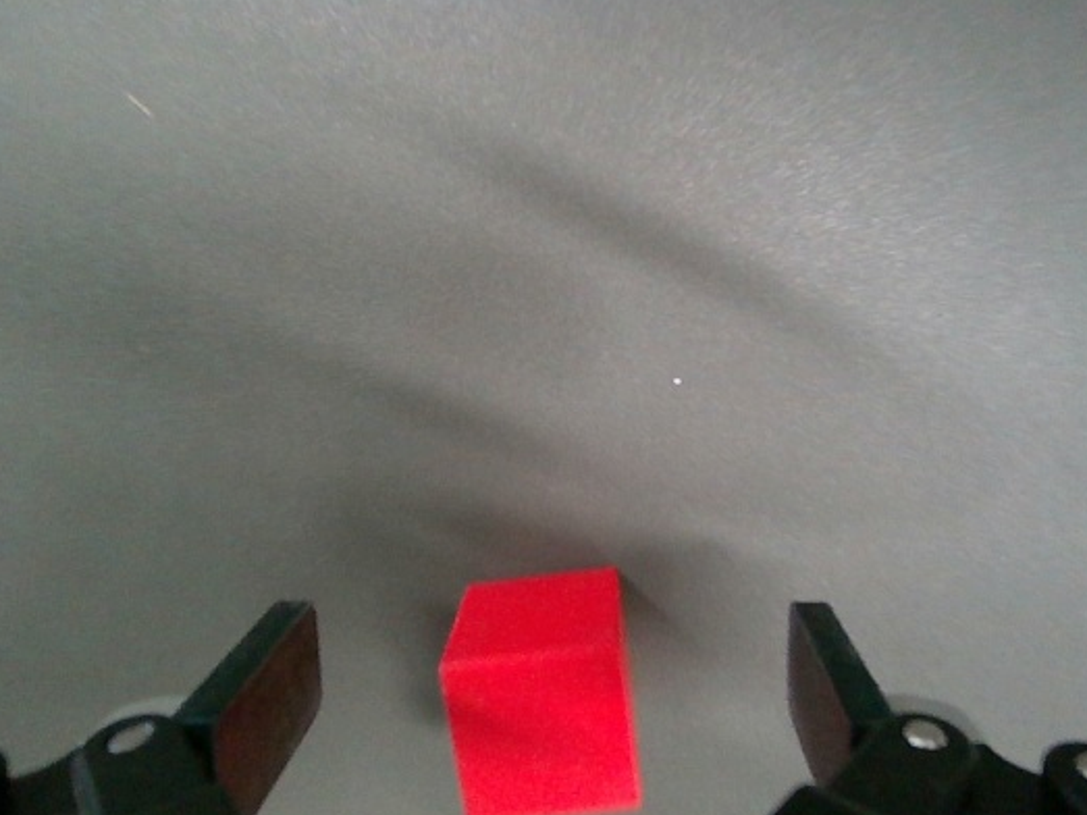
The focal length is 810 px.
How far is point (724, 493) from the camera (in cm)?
18.6
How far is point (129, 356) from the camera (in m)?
0.180
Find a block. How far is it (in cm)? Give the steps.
Location: (535, 676)
Edge pixels: (447, 707), (629, 687)
Apparent size = √((629 - 447)² + (707 - 687)²) = 183 px
Real size ≈ 3.4 cm
Depth = focal length · real size / apparent size = 810 · 3.4 / 183 = 15.0 cm
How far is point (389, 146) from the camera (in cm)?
17.4
